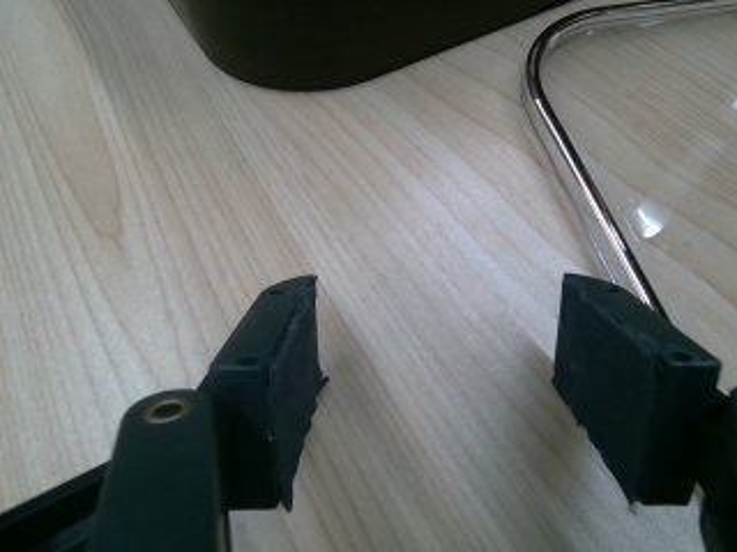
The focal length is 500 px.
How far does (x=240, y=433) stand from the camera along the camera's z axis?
6.4 centimetres

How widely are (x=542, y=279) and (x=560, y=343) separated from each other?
0.033 m

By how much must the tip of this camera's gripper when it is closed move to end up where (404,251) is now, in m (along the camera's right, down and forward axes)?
(-0.006, -0.012, 0.012)

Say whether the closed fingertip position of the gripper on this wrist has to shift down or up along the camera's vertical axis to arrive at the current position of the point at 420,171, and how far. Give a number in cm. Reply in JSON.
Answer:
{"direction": "up", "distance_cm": 3.5}

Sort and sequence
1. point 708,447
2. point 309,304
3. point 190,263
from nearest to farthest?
1. point 708,447
2. point 309,304
3. point 190,263

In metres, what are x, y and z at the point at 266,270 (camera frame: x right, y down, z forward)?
(-0.025, -0.001, 0.124)

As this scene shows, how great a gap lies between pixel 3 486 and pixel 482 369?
98 millimetres

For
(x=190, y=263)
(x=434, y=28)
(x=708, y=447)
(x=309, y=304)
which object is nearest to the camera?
(x=708, y=447)

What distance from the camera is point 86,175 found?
14.3 cm

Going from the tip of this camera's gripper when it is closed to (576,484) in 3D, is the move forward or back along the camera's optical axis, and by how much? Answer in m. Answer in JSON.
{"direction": "back", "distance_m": 0.018}

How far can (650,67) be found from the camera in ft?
0.509

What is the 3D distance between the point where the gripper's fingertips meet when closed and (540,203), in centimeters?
4.3

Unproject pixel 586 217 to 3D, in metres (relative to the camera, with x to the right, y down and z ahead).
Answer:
(0.056, -0.015, 0.126)

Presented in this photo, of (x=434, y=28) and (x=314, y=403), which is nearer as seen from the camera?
(x=314, y=403)

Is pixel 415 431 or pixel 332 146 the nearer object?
pixel 415 431

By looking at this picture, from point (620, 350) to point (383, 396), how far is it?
0.167 ft

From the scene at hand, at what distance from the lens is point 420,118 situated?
0.486 feet

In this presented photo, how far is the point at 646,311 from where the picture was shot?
73 mm

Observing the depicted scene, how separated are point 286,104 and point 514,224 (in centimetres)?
7.9

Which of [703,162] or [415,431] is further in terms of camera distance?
[703,162]

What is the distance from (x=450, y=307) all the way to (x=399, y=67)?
8.8 centimetres

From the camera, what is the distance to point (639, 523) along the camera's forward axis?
90 mm

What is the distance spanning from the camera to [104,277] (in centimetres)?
12.5

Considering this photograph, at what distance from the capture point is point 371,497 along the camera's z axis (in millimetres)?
95

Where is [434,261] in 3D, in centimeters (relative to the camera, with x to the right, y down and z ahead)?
(1.6, -0.4, 12.2)

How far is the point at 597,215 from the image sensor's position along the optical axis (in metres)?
0.125

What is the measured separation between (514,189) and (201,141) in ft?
0.296
